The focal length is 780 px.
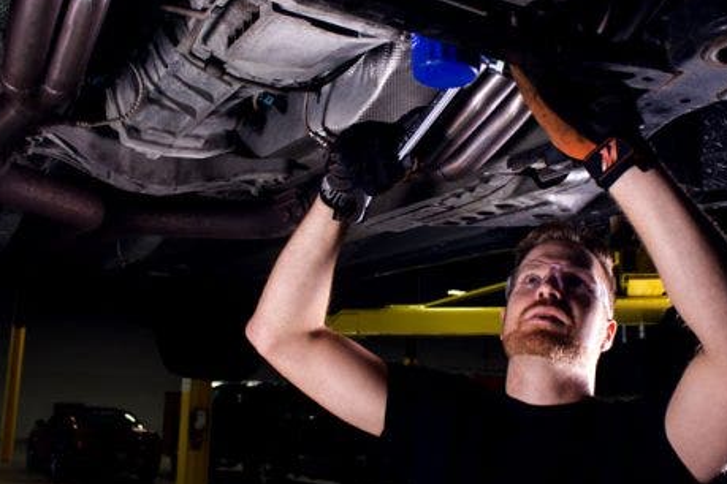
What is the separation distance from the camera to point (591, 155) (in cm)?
149

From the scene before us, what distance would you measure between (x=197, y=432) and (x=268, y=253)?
1.62 metres

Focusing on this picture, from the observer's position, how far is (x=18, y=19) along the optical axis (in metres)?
2.39

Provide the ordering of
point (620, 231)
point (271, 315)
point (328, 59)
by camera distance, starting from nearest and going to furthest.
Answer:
point (271, 315) < point (328, 59) < point (620, 231)

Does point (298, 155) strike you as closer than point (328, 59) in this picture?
No

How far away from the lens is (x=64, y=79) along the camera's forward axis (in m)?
2.70

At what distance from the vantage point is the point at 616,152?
142 cm

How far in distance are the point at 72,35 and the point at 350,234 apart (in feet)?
8.44

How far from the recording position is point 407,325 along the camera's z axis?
840 centimetres

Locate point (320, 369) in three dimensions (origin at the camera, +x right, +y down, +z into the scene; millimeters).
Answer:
(-104, 310, 1886)

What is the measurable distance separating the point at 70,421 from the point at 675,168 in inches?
359

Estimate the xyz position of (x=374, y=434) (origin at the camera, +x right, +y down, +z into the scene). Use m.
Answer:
(0.03, 0.47, 1.88)

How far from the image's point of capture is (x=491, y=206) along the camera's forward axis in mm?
3708

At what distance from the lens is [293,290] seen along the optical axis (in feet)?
6.15

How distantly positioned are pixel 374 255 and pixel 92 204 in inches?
88.5

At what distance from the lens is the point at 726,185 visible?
2.95 m

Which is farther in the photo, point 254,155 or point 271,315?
point 254,155

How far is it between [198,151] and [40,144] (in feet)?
2.64

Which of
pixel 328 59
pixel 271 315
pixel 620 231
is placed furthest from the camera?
pixel 620 231

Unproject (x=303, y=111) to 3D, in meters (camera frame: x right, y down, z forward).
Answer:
(-0.27, -0.58, 3.46)

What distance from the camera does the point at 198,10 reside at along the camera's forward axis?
2.48m

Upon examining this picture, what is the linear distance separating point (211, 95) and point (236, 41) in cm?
59
